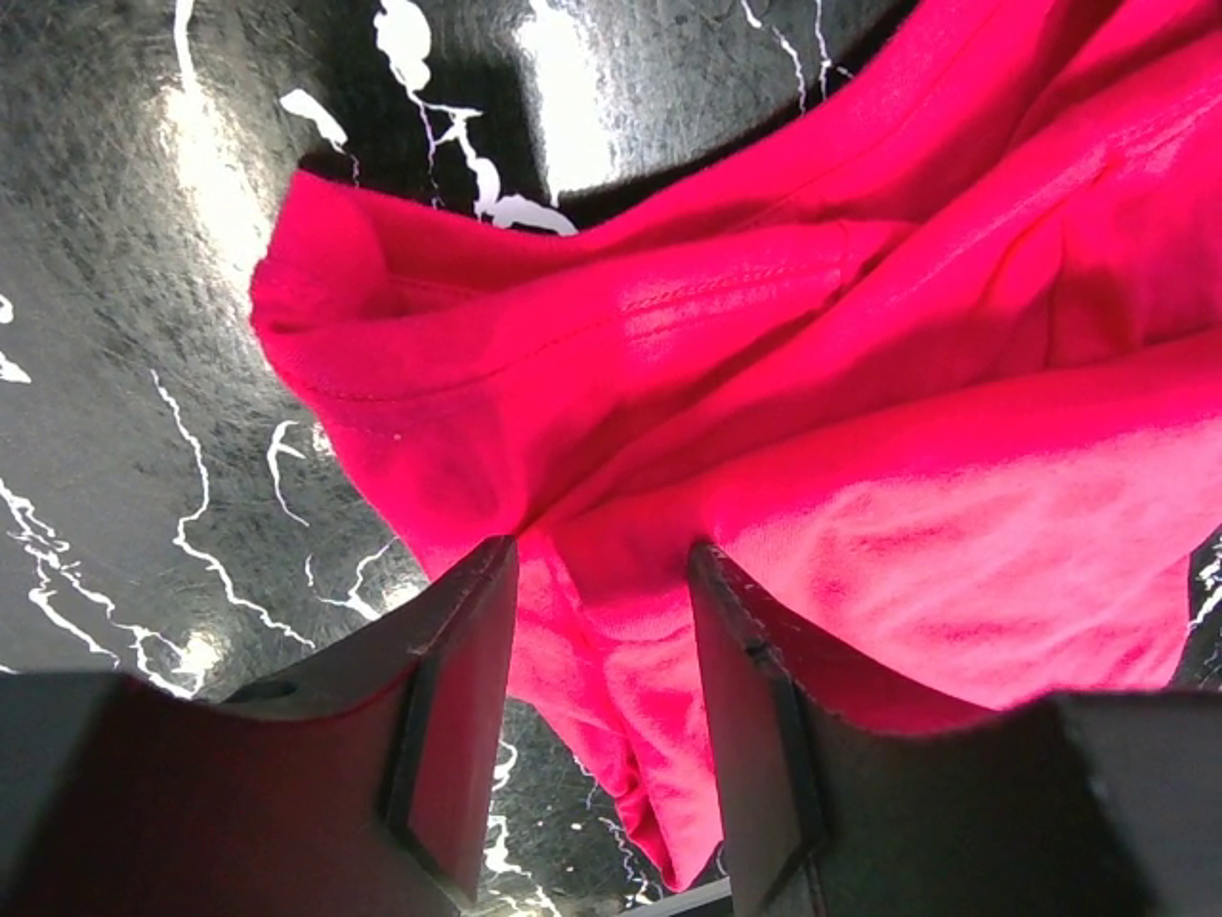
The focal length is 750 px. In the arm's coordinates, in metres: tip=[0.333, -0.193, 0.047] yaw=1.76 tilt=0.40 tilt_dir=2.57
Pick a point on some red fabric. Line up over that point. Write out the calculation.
Red fabric: at (898, 358)
Where the gripper would land: (587, 520)
Gap right in the picture ≈ 0.070 m
Gap up in the picture ≈ 0.029 m
Picture right, in the arm's axes = (cos(yaw), sin(yaw)) = (cos(1.76), sin(1.76)) = (-0.188, 0.982)
Picture up, in the arm's axes = (-sin(yaw), cos(yaw)) = (-0.982, -0.188)
Move = gap right × picture right + gap up × picture up = 0.070 × (-0.188, 0.982) + 0.029 × (-0.982, -0.188) = (-0.042, 0.063) m
Target = tip + move = (0.333, -0.193) + (-0.042, 0.063) = (0.291, -0.130) m
Length of the move = √((-0.042)² + 0.063²) = 0.076 m
Lined up to begin with (within 0.02 m)? 0.076 ≥ 0.02, so no
